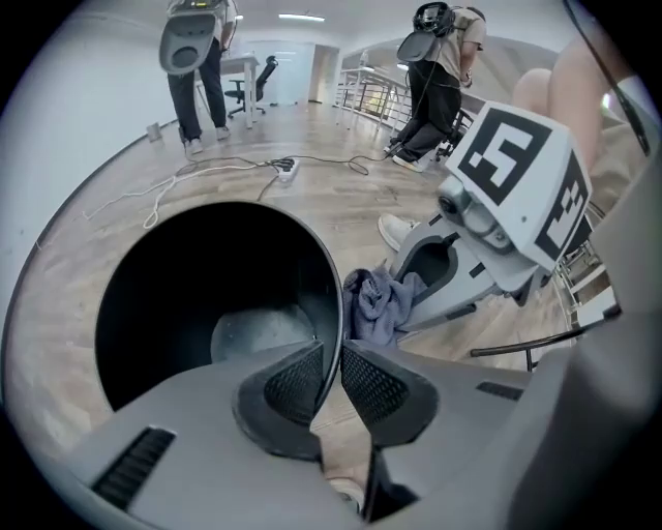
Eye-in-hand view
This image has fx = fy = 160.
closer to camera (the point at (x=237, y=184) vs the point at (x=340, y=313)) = point at (x=340, y=313)
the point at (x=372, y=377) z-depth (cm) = 7.5
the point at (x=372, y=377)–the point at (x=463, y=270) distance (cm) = 9.7
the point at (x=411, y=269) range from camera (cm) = 14.7
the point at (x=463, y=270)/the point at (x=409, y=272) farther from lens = point at (x=409, y=272)
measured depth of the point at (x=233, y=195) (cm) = 54.0
